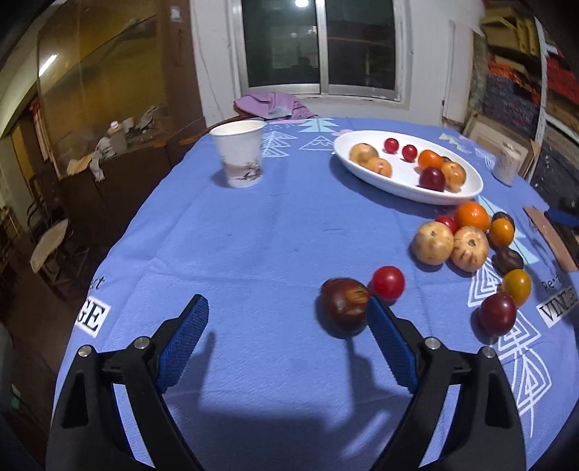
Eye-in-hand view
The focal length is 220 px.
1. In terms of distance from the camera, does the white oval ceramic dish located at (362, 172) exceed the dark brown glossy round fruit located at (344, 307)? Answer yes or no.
yes
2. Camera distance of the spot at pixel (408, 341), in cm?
6.9 cm
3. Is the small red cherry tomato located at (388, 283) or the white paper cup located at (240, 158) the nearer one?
the small red cherry tomato
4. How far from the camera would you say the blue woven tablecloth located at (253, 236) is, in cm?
22.1 cm
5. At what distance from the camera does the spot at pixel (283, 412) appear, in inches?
4.0 in
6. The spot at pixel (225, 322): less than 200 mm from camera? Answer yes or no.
yes
